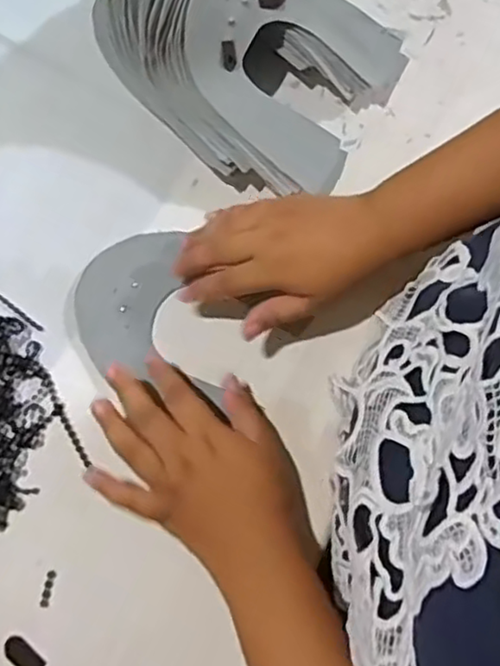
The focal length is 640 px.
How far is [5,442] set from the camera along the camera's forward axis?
465 millimetres

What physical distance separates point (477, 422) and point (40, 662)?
356 millimetres

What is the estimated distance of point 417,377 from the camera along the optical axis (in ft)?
0.97

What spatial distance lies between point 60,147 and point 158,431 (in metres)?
0.24

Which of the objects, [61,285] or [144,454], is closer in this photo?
[144,454]

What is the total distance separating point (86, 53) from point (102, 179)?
109 mm

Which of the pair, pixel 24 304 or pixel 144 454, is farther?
pixel 24 304

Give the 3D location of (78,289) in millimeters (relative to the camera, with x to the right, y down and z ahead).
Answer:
(-128, -36, 487)

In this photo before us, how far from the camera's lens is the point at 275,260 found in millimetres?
419

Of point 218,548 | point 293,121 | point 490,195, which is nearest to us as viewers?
point 490,195

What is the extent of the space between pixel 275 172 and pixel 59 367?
0.21m

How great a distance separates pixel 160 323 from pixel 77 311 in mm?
64

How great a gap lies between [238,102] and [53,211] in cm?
16.8

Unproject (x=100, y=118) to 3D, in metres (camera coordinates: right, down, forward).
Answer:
(-0.119, -0.172, 0.492)

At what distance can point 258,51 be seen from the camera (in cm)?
48.2

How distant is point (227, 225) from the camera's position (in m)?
0.43

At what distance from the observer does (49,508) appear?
0.47 meters

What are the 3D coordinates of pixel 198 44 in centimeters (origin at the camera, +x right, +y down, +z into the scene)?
(-3.6, -19.9, 41.5)

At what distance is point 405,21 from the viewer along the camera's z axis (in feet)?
1.65

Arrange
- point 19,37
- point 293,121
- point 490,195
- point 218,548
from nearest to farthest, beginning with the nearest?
point 490,195, point 218,548, point 293,121, point 19,37

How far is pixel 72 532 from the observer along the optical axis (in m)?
0.47

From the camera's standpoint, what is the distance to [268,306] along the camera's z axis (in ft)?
1.41
